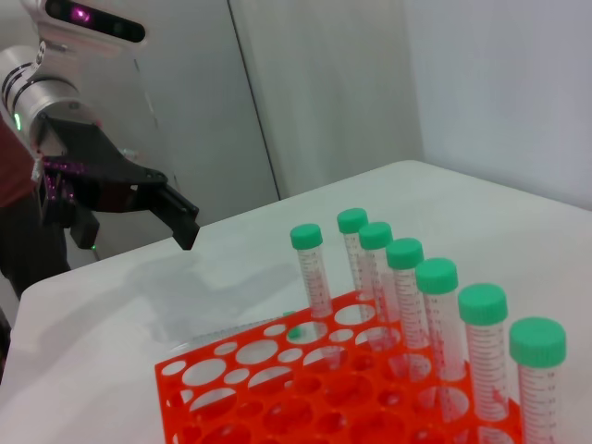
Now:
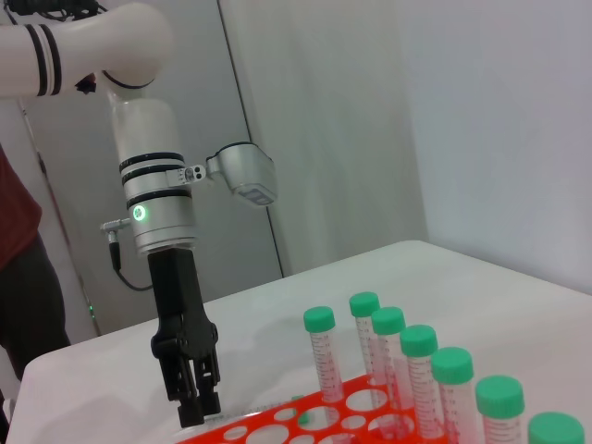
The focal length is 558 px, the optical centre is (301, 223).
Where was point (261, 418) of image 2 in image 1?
[251, 334]
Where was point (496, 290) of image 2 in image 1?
[488, 207]
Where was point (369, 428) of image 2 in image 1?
[357, 341]
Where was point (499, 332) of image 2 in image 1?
[490, 248]
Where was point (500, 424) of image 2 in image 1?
[483, 330]
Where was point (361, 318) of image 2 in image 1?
[349, 235]
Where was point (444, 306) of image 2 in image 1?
[436, 224]
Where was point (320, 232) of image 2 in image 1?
[315, 156]
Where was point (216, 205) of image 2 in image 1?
[209, 131]
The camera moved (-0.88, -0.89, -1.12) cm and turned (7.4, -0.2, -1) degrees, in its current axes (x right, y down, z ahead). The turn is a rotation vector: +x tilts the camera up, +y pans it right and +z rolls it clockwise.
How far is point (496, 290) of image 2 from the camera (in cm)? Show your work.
In image 1: (488, 207)
Lens distortion: small
Without the rotation = (488, 207) rotated by (-7.4, 0.2, 1) degrees = (491, 283)
Disparity in y = 283 - 290 = -7 px, too small to triangulate
Depth by eye ~ 68.0 cm
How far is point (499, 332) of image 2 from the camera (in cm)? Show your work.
In image 1: (490, 248)
Lens distortion: small
Without the rotation = (490, 248) rotated by (-7.4, 0.2, 1) degrees = (494, 325)
Disparity in y = 325 - 332 = -7 px, too small to triangulate
Depth by eye ~ 57.6 cm
